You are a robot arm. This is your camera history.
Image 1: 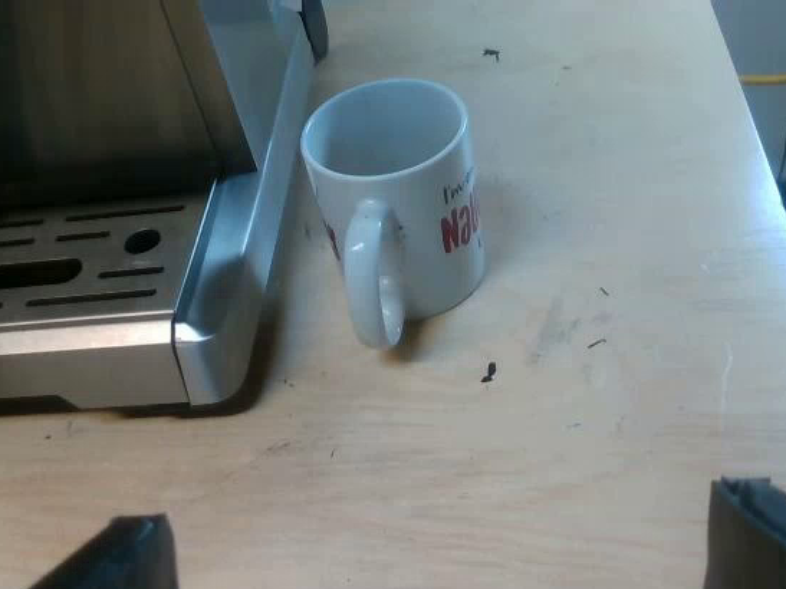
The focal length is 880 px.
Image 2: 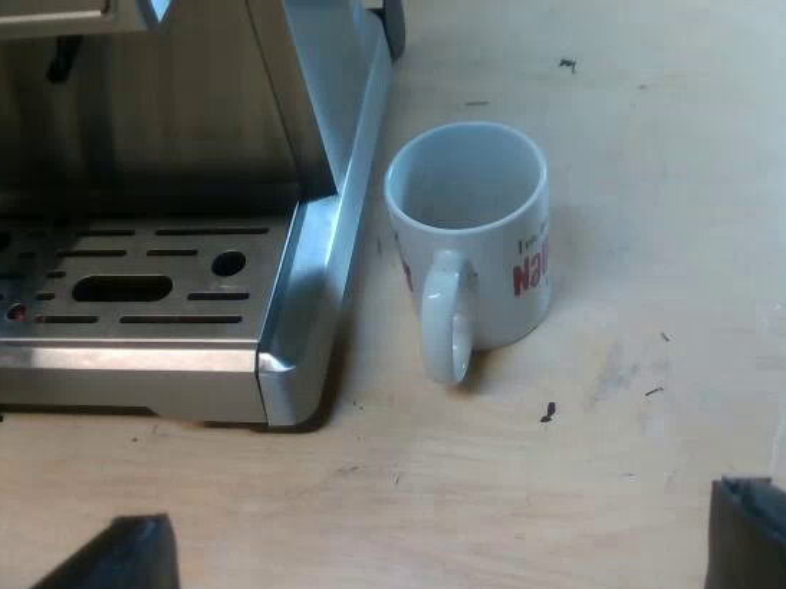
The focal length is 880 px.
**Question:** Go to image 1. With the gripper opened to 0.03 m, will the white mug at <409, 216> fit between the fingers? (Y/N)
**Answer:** N

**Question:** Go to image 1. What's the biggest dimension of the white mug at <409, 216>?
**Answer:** I make the white mug at <409, 216> about 0.122 m.

